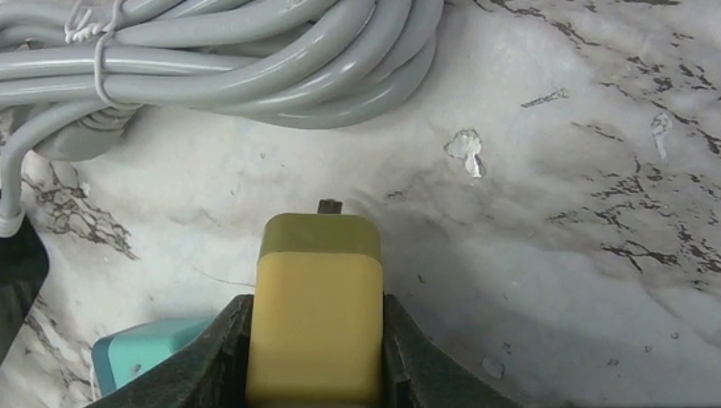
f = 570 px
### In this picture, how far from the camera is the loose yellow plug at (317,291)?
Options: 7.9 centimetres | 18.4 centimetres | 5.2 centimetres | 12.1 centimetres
12.1 centimetres

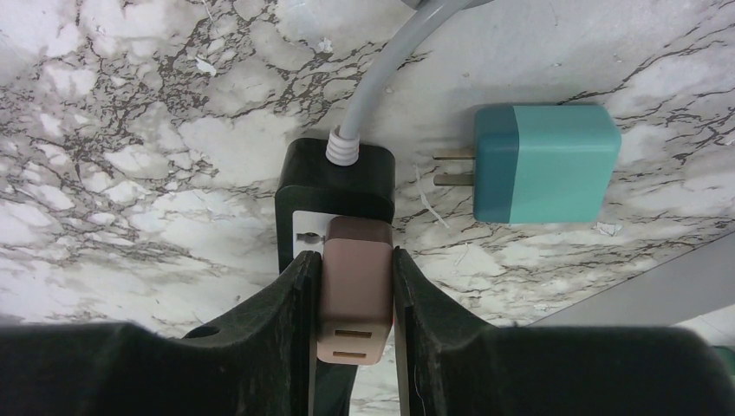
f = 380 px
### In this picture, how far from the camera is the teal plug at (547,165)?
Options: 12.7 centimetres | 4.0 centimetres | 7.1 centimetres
12.7 centimetres

